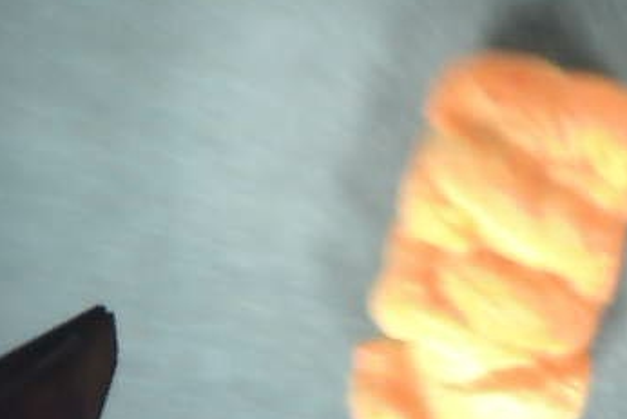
The bread at (511, 267) lies roughly 6.9 centimeters from the fingertips.
